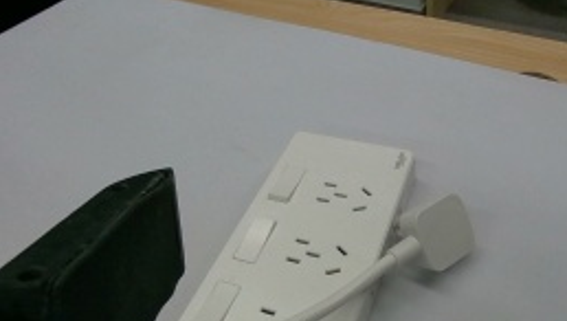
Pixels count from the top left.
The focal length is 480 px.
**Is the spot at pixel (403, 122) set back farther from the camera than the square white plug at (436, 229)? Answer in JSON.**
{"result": true}

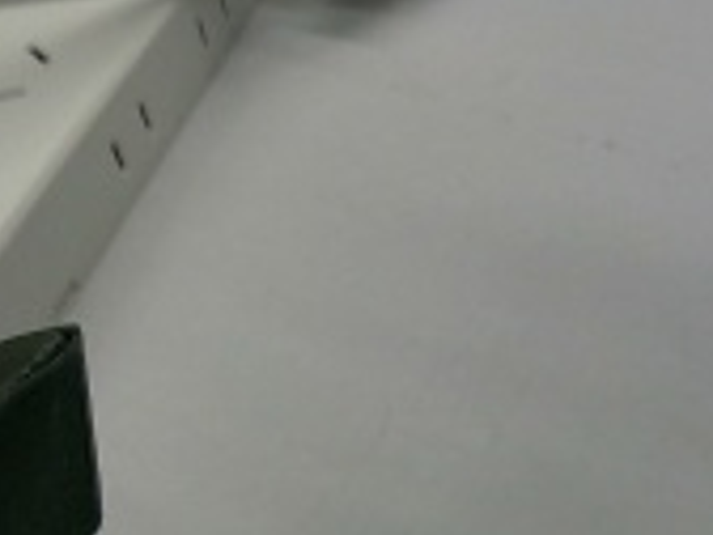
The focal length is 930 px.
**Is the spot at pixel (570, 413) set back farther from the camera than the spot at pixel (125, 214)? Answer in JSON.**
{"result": false}

